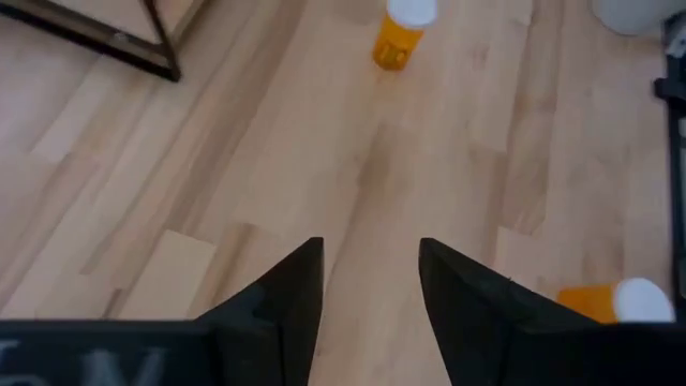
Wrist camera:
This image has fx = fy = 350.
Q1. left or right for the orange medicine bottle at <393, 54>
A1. right

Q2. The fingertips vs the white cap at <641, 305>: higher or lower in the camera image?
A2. higher

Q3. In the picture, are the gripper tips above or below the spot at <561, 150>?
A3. below

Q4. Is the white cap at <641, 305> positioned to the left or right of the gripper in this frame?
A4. right

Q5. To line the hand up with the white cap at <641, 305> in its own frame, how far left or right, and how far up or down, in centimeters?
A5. right: 21.4 cm / down: 11.1 cm

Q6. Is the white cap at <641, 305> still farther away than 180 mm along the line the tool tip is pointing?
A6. no

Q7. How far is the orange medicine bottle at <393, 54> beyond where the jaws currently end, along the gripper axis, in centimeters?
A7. 27.1 cm

